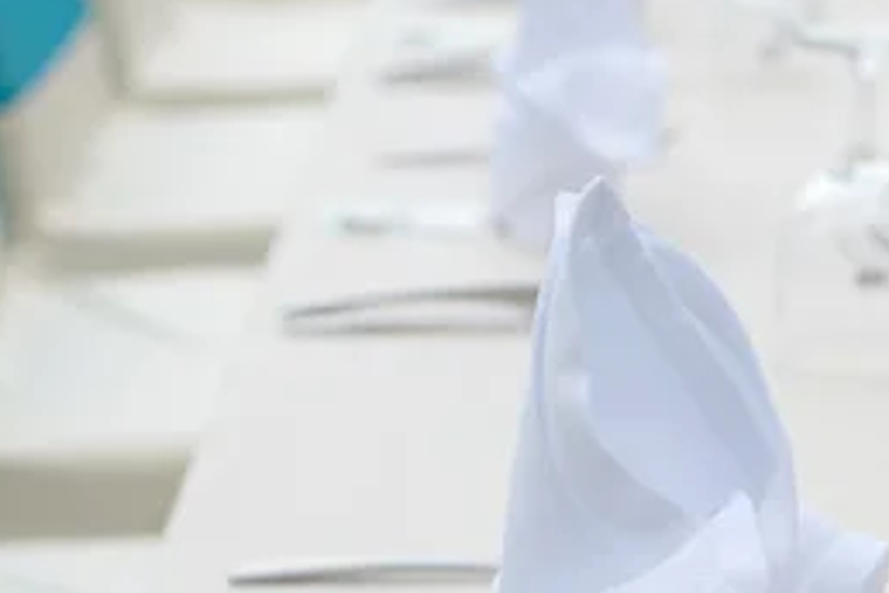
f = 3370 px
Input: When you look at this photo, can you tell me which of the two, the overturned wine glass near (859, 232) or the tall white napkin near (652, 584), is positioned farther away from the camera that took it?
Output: the overturned wine glass
